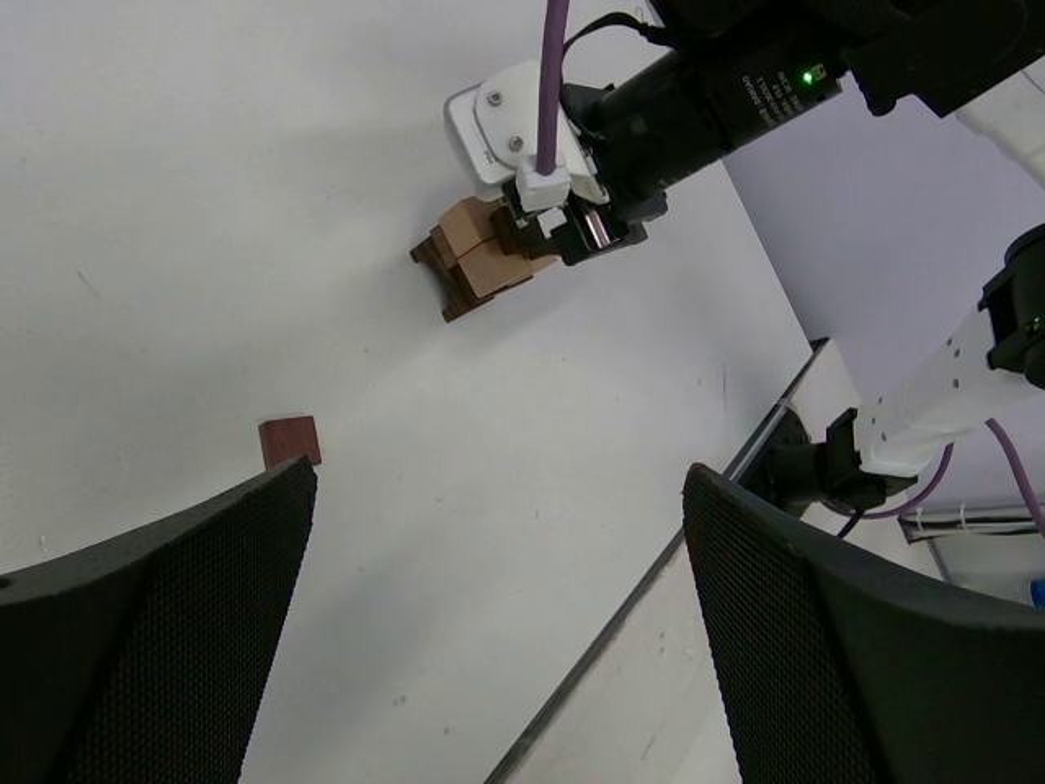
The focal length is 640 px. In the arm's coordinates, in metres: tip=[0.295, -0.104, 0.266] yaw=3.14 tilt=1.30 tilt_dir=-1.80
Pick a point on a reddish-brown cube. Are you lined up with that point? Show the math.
Reddish-brown cube: pixel (288, 440)
Spot straight below the gripper: (216, 551)
Offset right in the image ≈ 0.026 m
Offset up in the image ≈ 0.063 m
Image right, in the arm's axes = (cos(yaw), sin(yaw)) = (cos(3.14), sin(3.14)) = (-1.000, 0.002)
Image up, in the arm's axes = (-sin(yaw), cos(yaw)) = (-0.002, -1.000)
Move = offset right × image right + offset up × image up = 0.026 × (-1.000, 0.002) + 0.063 × (-0.002, -1.000) = (-0.026, -0.063) m
Target = tip + move = (0.295, -0.104) + (-0.026, -0.063) = (0.269, -0.167) m
Length of the move = √((-0.026)² + (-0.063)²) = 0.068 m
Lined up (within 0.02 m)? 0.068 ≥ 0.02, so no
